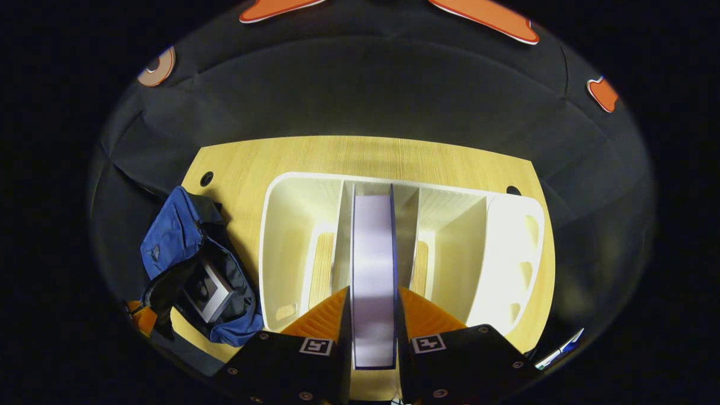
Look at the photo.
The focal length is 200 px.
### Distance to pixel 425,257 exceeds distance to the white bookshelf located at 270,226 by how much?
Something like 102 mm.

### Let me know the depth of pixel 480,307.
Somewhere near 152 mm.

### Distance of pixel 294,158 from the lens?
I'd say 426 mm.

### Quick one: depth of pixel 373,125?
384 mm or so.

